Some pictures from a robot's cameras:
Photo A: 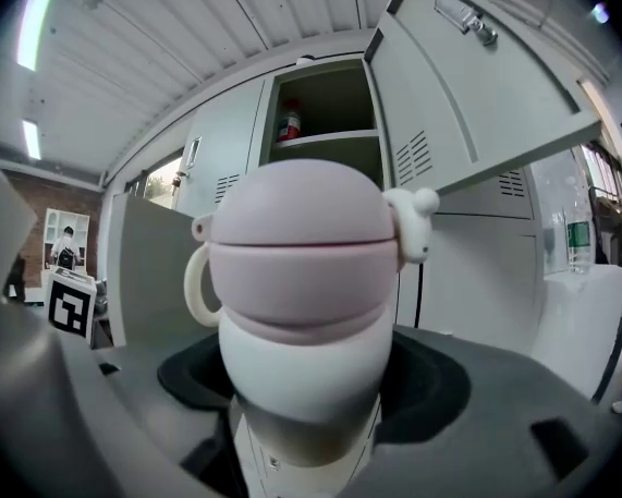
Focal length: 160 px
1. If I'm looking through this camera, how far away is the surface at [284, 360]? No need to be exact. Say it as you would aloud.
five centimetres
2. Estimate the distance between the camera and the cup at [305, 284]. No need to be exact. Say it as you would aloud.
four centimetres
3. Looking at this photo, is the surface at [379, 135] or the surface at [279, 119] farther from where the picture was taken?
the surface at [279, 119]
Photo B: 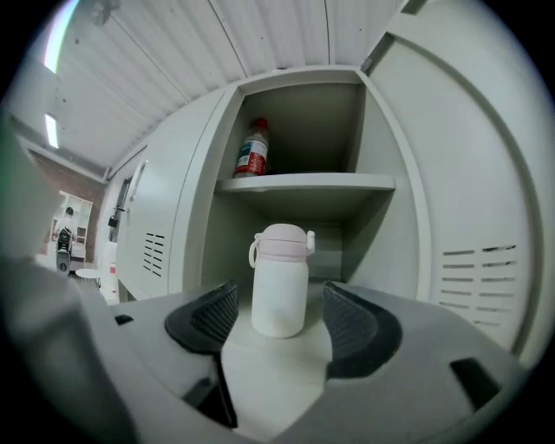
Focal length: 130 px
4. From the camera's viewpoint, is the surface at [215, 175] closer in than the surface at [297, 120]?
yep
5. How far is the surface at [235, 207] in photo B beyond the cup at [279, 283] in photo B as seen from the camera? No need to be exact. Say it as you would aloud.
thirteen centimetres
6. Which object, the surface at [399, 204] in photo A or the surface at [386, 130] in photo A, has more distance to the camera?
the surface at [386, 130] in photo A
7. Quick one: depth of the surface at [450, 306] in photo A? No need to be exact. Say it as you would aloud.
twenty centimetres
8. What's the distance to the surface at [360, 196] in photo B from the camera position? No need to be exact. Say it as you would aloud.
twenty centimetres
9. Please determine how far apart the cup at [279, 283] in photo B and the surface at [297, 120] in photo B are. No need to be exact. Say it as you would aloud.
thirty-eight centimetres
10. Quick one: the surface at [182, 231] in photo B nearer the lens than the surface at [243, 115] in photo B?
yep
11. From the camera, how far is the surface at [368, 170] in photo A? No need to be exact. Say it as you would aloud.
forty-four centimetres
